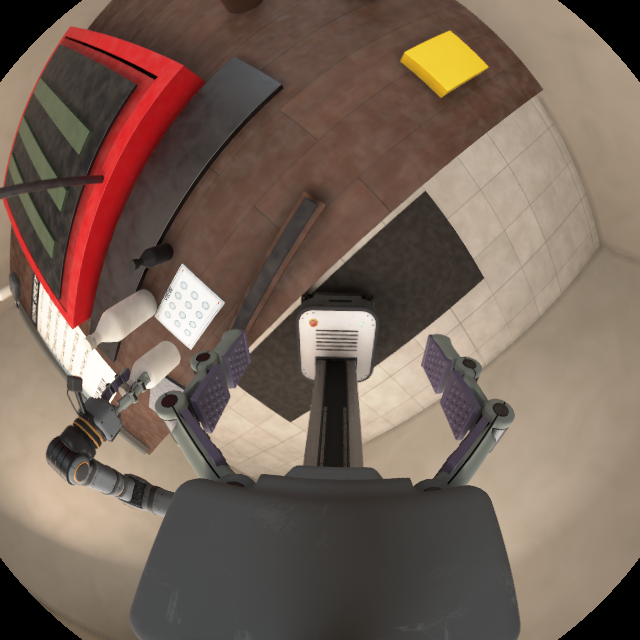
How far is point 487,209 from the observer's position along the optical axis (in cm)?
105.0

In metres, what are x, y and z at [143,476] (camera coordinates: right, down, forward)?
(-1.701, 1.508, 1.519)

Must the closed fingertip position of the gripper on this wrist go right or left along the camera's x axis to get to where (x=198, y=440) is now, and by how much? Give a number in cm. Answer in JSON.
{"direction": "left", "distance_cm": 5.1}

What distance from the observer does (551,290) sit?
120.1 cm

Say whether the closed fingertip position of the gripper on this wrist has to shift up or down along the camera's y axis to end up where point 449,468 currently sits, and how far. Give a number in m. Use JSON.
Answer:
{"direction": "down", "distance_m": 0.031}

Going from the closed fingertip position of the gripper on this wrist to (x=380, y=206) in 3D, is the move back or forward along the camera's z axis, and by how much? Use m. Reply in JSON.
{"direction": "forward", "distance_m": 0.328}

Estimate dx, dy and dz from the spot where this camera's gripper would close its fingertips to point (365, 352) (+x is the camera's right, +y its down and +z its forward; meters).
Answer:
(0.225, 0.151, 1.077)

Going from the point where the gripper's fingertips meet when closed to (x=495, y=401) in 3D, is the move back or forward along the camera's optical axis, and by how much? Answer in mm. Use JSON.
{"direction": "back", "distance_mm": 62}

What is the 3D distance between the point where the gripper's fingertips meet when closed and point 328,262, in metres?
0.419

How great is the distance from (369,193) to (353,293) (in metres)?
0.897

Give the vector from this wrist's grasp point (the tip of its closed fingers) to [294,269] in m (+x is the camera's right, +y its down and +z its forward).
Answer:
(-0.069, -0.133, 0.404)

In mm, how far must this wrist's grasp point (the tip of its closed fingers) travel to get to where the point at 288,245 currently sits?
374

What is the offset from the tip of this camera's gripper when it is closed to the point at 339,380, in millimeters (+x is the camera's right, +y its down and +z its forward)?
(80, 263, 944)

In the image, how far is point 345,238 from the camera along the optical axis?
19.85 inches

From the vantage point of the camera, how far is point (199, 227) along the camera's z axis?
50.6cm

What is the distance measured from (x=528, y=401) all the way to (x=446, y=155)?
58.67 inches

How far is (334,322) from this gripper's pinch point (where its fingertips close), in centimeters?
101.5

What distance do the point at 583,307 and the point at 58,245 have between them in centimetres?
275.7

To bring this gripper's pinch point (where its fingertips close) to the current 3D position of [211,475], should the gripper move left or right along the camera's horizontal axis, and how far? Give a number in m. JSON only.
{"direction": "left", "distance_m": 0.045}

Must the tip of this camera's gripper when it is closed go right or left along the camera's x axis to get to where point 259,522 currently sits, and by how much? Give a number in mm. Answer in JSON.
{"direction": "left", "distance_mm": 22}
